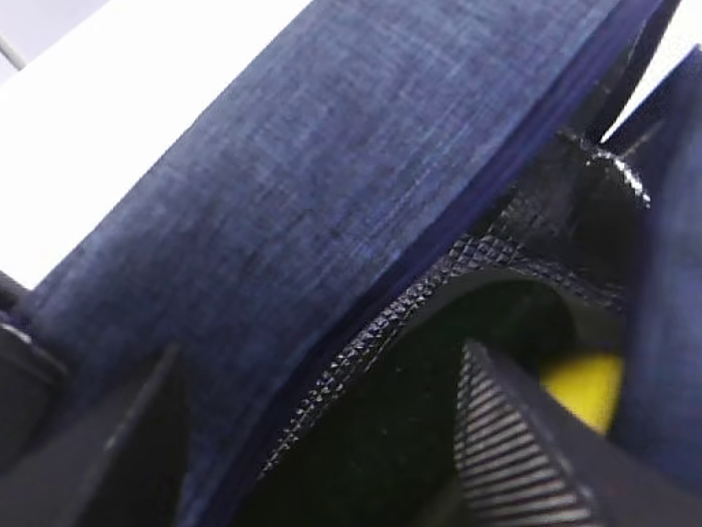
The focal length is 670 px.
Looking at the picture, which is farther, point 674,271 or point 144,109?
point 144,109

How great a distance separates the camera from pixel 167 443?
0.11 m

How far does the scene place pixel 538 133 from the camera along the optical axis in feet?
0.37

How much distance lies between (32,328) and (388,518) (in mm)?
105

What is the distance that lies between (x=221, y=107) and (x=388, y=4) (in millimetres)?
35

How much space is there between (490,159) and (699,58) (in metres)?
0.06

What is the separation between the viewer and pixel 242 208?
11.3cm

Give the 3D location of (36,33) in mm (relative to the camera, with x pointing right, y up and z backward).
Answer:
(-329, 241, -690)

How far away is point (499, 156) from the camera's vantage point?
11.2 cm

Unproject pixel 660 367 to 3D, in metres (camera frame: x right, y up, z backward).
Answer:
(0.057, -0.019, -0.127)

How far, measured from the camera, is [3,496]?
73 millimetres

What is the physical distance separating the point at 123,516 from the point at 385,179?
6.4 cm

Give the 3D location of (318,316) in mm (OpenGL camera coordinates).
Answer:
(-6, -9, -115)

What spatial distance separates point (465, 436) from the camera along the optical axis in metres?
0.12

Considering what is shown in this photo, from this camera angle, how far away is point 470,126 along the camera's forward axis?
113mm

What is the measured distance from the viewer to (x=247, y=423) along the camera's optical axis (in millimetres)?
118

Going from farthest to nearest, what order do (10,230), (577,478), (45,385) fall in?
1. (10,230)
2. (45,385)
3. (577,478)

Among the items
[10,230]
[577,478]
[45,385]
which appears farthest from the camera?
[10,230]

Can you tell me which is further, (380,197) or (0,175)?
(0,175)

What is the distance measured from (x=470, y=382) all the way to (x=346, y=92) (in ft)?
0.17

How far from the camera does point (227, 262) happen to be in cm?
11.3

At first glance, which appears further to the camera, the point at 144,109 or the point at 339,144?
the point at 144,109
